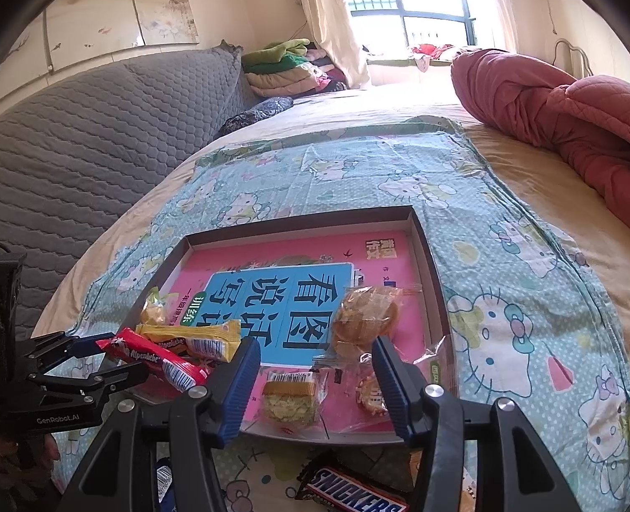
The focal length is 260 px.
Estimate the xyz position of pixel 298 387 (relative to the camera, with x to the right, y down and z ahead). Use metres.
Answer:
(-0.010, 0.079, 0.140)

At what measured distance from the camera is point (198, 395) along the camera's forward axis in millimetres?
69

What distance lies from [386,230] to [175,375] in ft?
0.831

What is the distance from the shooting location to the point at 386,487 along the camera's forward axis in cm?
9.5

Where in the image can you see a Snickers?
[354,499]

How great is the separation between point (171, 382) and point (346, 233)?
23.4cm

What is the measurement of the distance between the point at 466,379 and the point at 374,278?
0.123 meters

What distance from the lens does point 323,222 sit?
0.960ft

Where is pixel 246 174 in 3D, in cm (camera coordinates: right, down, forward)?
(-15.0, -18.2, 53.4)

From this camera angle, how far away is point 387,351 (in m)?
0.097

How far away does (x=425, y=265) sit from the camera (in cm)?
20.9

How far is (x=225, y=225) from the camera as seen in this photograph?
39.1 centimetres

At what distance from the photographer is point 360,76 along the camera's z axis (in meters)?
1.885

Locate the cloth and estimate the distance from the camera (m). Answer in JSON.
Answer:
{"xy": [529, 318], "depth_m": 0.163}

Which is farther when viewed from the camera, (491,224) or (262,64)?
(262,64)

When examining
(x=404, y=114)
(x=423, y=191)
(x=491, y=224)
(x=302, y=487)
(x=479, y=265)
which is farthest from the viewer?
(x=404, y=114)

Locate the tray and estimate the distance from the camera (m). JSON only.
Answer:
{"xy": [436, 284], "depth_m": 0.177}

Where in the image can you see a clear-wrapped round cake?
[365, 318]

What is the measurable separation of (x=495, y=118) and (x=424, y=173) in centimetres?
38.2

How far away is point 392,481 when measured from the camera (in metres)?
0.104

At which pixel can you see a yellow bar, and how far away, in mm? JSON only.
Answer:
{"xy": [192, 338], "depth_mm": 184}

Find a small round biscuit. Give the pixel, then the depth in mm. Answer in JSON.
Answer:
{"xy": [371, 395], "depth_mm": 121}

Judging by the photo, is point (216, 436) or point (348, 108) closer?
point (216, 436)
